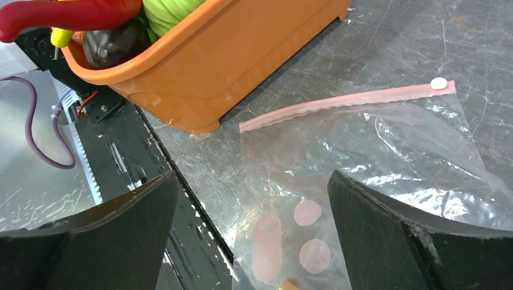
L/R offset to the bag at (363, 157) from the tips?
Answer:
right: 12.5 centimeters
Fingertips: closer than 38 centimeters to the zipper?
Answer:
yes
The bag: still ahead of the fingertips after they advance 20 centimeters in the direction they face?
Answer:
no
